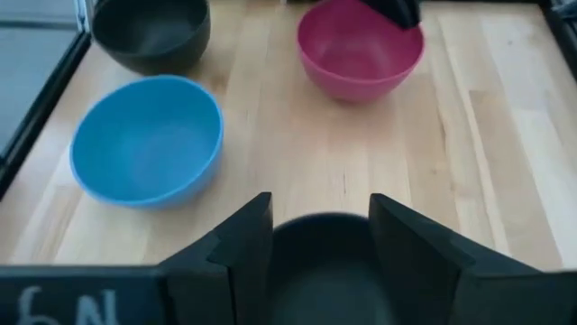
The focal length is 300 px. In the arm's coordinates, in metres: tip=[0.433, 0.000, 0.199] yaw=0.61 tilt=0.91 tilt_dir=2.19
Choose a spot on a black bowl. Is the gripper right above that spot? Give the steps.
Black bowl: at (321, 262)
Where the gripper would land: (302, 288)
Gap right in the image ≈ 0.017 m
Gap up in the image ≈ 0.020 m
Image right, in the arm's axes = (cos(yaw), sin(yaw)) = (cos(0.61), sin(0.61)) = (0.820, 0.573)
Image up, in the arm's axes = (-sin(yaw), cos(yaw)) = (-0.573, 0.820)
Move = gap right · image right + gap up · image up = 0.017 · (0.820, 0.573) + 0.020 · (-0.573, 0.820) = (0.002, 0.026) m
New position = tip + move = (0.433, 0.000) + (0.002, 0.026) = (0.435, 0.026) m
Distance to move = √(0.002² + 0.026²) = 0.026 m
Lined up (within 0.02 m)? 0.026 ≥ 0.02, so no
